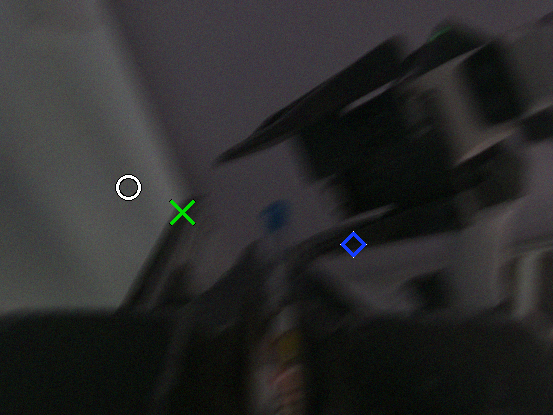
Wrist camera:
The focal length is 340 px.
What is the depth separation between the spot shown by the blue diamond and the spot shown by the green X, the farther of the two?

I'd say 0.425 metres.

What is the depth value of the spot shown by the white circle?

Roughly 0.438 metres.

